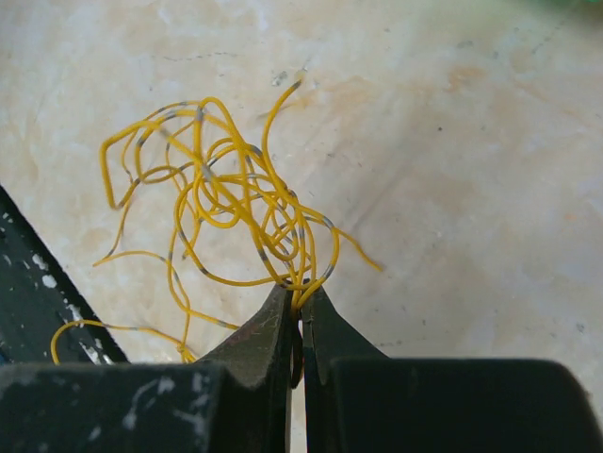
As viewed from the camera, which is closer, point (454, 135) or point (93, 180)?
point (454, 135)

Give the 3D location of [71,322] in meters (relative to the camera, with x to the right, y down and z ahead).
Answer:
(-0.134, 0.056, 0.239)

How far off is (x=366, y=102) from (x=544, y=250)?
0.095 metres

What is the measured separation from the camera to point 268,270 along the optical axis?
0.592ft

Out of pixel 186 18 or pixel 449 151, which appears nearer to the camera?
pixel 449 151

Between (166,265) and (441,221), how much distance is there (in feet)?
0.461

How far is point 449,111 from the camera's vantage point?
16.6 cm

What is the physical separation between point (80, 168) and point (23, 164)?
0.185 ft

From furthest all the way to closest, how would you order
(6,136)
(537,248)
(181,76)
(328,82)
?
1. (6,136)
2. (181,76)
3. (328,82)
4. (537,248)

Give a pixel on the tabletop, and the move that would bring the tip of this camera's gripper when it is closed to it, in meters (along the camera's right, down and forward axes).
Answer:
[527,189], offset (0.085, -0.036, 0.002)

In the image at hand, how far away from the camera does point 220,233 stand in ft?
0.672

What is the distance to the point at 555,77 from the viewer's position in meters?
0.152

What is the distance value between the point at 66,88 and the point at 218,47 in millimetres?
117

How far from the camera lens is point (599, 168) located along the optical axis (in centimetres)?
14.2

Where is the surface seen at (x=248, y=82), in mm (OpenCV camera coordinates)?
(-27, -73, 209)

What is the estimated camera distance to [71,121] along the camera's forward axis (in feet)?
0.856

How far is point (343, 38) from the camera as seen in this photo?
190 millimetres

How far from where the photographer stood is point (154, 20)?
241mm
